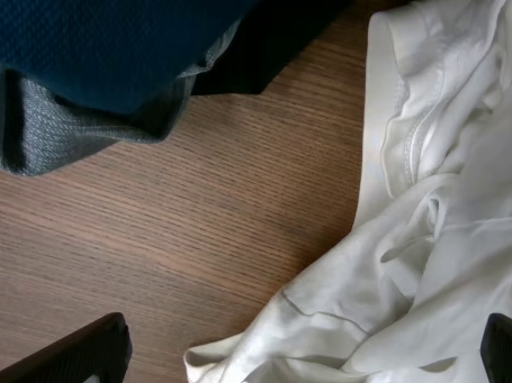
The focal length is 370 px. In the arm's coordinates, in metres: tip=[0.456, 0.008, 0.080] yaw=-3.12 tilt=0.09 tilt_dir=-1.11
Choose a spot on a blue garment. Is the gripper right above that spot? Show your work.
Blue garment: at (104, 49)
Where the gripper would land: (314, 206)
Offset right in the picture ≈ -0.046 m
Offset up in the picture ≈ 0.068 m
Picture right, in the arm's axes = (cos(yaw), sin(yaw)) = (cos(-3.12), sin(-3.12)) = (-1.000, -0.022)
Picture up, in the arm's axes = (-sin(yaw), cos(yaw)) = (0.022, -1.000)
Move = offset right × picture right + offset up × picture up = -0.046 × (-1.000, -0.022) + 0.068 × (0.022, -1.000) = (0.047, -0.067) m
New position = tip + move = (0.456, 0.008) + (0.047, -0.067) = (0.503, -0.059) m
Length of the move = √(0.047² + (-0.067)²) = 0.082 m
Lined up (within 0.02 m)? 0.082 ≥ 0.02, so no
